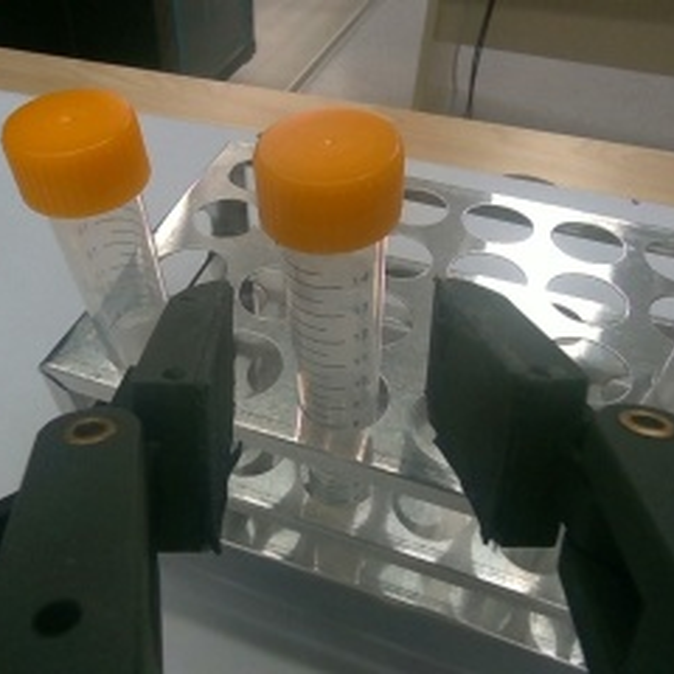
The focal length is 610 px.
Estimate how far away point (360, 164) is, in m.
0.079
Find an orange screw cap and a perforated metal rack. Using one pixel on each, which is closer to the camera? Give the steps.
Orange screw cap: pixel (327, 161), depth: about 7.9 cm
Perforated metal rack: pixel (605, 276), depth: about 15.0 cm
Depths: 7.9 < 15.0
Answer: orange screw cap
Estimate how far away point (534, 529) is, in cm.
8.2
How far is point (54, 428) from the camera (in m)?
0.074
